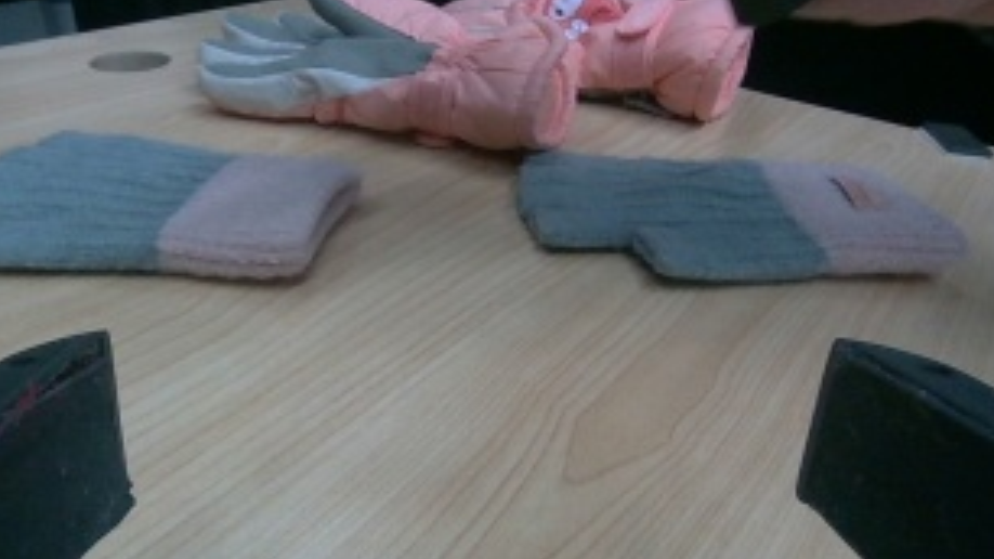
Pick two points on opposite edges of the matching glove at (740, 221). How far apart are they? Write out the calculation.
Physical size ≈ 16.1 cm
Edge pixels: (520, 213), (955, 229)
Size in pixels = √((955 − 520)² + (229 − 213)²) = 435 px
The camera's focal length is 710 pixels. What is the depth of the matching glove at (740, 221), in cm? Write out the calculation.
Distance = focal length × physical size ÷ size in pixels = 710 × 16.1 ÷ 435 = 26.3 cm
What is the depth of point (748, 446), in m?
0.186
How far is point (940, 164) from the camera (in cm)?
35.7
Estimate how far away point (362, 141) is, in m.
0.348
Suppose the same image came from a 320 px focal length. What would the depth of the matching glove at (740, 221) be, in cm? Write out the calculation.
Distance = focal length × physical size ÷ size in pixels = 320 × 16.1 ÷ 435 = 11.8 cm
